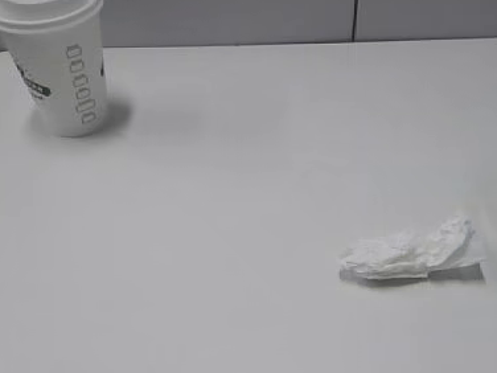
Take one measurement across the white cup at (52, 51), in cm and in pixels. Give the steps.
Physical size ~ 7.3 cm
Edges: (19, 70), (99, 26)
Size in pixels = sqrt((99 - 19)**2 + (70 - 26)**2) = 91 px
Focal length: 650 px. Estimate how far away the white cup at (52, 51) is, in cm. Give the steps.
Depth = focal length * physical size / size in pixels = 650 * 7.3 / 91 = 52.1 cm
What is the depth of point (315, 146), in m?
0.577
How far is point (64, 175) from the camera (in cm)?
54.6
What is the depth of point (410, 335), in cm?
43.3
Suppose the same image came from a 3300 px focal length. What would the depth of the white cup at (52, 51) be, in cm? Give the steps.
Depth = focal length * physical size / size in pixels = 3300 * 7.3 / 91 = 264.7 cm
